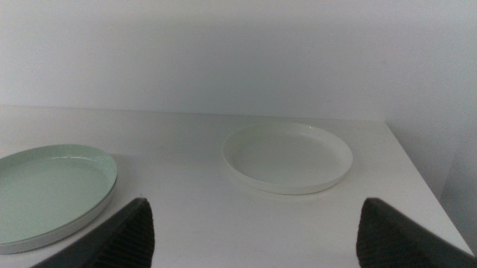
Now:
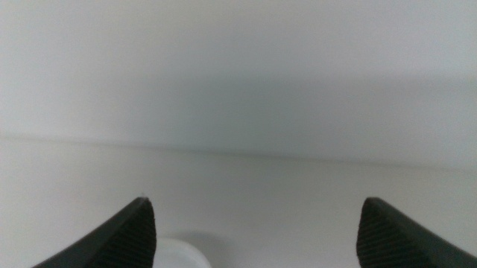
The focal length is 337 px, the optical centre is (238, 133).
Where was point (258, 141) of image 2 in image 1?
[171, 88]
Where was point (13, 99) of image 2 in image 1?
out of view
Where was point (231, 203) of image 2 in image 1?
[135, 133]
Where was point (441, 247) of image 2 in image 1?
on the gripper
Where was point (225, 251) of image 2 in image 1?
[121, 160]
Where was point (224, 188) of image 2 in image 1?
[130, 124]
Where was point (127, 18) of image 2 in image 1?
out of view
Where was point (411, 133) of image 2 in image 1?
[304, 75]
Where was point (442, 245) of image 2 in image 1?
on the gripper
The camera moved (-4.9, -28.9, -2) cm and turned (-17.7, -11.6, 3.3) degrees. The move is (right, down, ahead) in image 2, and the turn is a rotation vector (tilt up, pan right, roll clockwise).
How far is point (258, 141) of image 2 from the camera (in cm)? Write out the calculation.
Same point in image 1: (171, 88)
Lens distortion: small
Corrected for the turn = (171, 88) rotated by (17.7, 11.6, -3.3) degrees = (232, -22)
Shift in y = -22 − 141 = -163 px
Pixels from centre = -22 − 133 = -155 px
Depth = (focal length × move down − pixels from centre × move ahead) / shift = (337 × (-28.9) − (-155) × (-2)) / (-163) = (-9739.3 − 310) / (-163) = -10049.3 / (-163) = 61.7 cm
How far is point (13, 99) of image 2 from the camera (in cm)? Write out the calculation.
Same point in image 1: out of view, so can't triangulate
Depth by eye ≈ 69.9 cm
